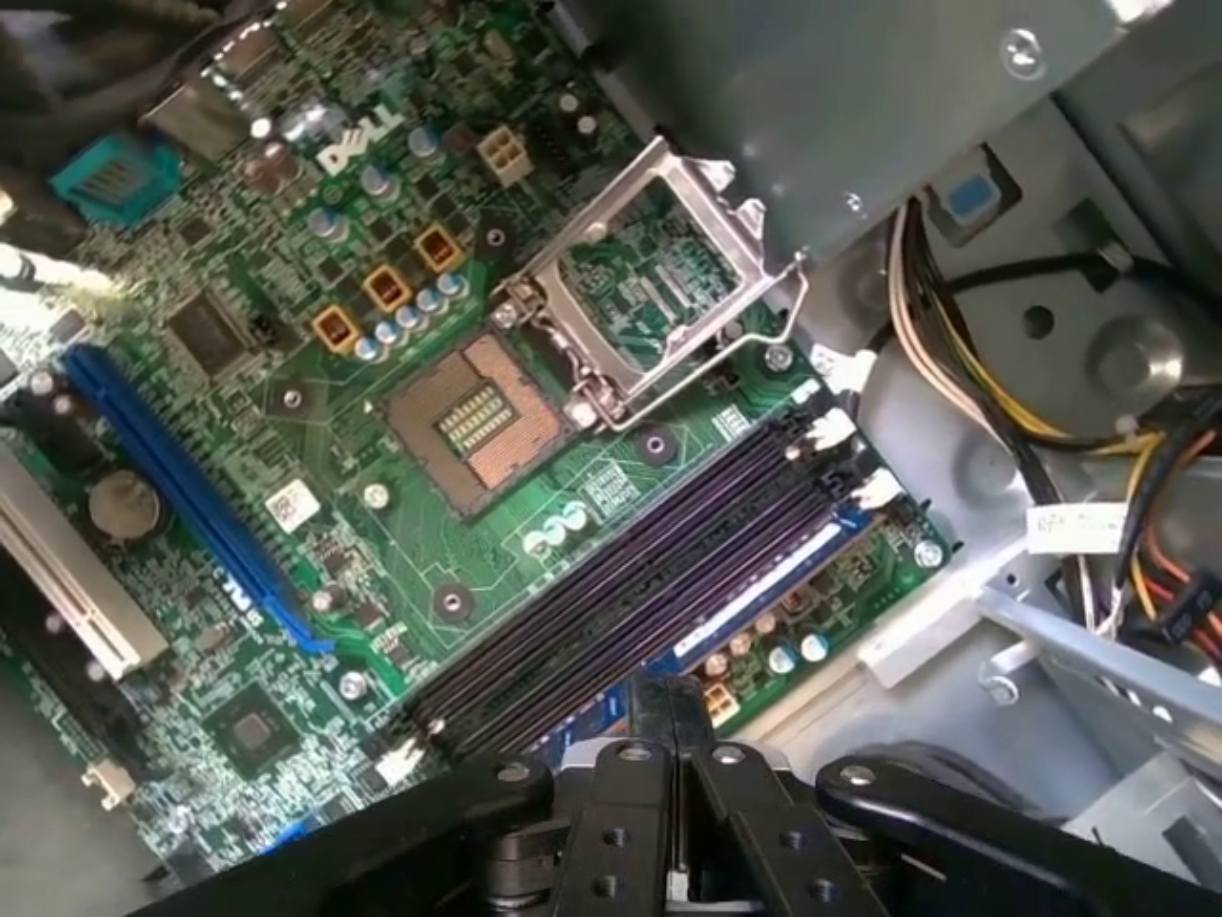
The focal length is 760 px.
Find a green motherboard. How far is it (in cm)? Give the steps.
Location: (413, 520)
Edge pixels: (150, 220), (518, 610)
Size in pixels = √((518 - 150)² + (610 - 220)²) = 536 px
True size ≈ 15.6 cm
Distance from the camera = focal length × true size / size in pixels = 760 × 15.6 / 536 = 22.1 cm
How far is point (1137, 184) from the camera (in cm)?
22.1
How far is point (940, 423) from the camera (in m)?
0.229
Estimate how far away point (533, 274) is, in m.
0.210
